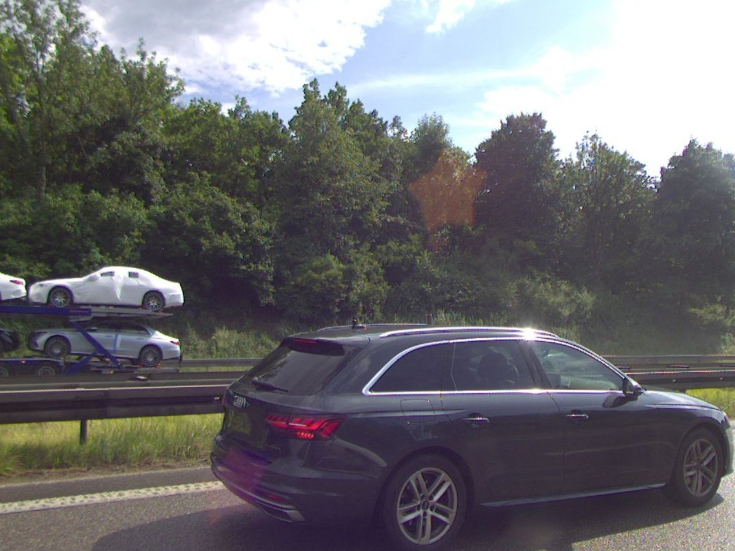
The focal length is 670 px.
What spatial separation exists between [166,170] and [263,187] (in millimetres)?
8605

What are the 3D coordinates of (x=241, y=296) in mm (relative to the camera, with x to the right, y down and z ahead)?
(-6848, 1117, 36466)

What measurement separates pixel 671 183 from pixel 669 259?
10859 mm

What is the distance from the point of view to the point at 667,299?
52319mm

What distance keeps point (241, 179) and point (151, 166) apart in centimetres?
630

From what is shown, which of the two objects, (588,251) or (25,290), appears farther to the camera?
(588,251)

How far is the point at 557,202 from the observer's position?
5081 centimetres

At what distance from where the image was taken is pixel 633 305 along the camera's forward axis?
168 feet

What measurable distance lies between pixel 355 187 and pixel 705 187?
26.7 meters

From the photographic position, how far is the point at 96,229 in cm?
3279

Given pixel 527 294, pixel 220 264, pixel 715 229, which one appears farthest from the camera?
pixel 715 229

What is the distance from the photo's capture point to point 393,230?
46578mm

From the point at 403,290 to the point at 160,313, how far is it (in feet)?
62.1

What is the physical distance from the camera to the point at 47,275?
21775mm

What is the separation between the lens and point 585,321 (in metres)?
46.5

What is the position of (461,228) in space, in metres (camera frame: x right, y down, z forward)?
(8.32, -3.93, 59.87)

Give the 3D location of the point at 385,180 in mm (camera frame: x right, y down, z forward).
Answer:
(1204, -6052, 45354)

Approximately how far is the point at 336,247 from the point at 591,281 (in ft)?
78.3

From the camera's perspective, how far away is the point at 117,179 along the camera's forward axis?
36003 mm

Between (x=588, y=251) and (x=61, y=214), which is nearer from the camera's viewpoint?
(x=61, y=214)

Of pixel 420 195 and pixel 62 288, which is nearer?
pixel 62 288

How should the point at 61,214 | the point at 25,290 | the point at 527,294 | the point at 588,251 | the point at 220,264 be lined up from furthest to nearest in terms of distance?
the point at 588,251 → the point at 527,294 → the point at 220,264 → the point at 61,214 → the point at 25,290

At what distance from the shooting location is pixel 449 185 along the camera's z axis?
1944 inches
